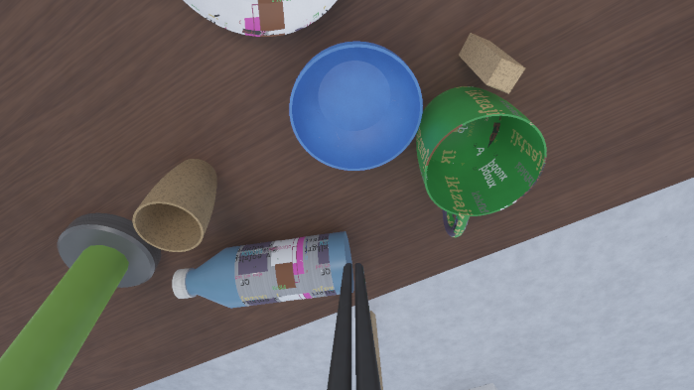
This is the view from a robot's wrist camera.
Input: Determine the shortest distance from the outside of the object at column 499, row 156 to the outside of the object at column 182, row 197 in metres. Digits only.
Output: 0.166
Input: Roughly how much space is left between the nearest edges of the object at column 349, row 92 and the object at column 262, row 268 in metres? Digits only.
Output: 0.080
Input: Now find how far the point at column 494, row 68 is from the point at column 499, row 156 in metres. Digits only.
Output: 0.103
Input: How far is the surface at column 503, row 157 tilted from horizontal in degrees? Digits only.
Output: 82
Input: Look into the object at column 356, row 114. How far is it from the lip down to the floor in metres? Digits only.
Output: 0.031
